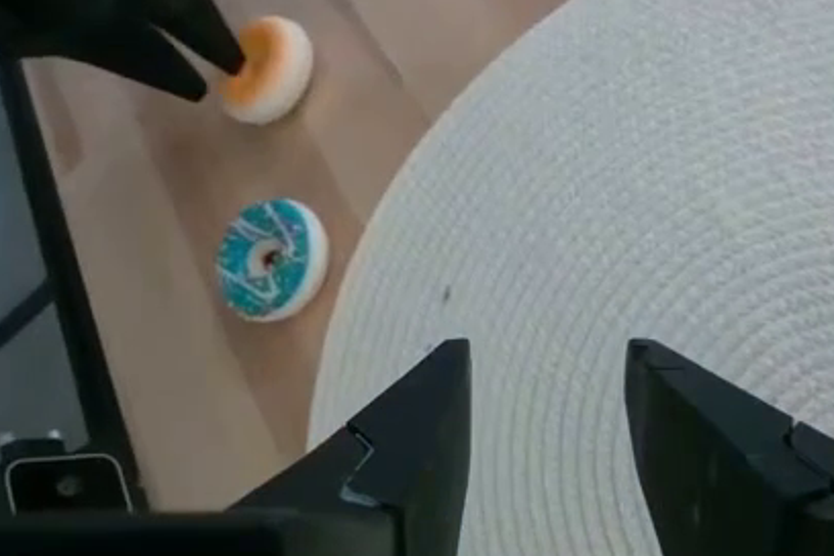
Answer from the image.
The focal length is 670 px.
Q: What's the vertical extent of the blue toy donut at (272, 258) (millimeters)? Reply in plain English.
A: Its top is 17 mm up.
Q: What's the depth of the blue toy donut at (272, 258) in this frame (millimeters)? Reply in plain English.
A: Looks like 258 mm.
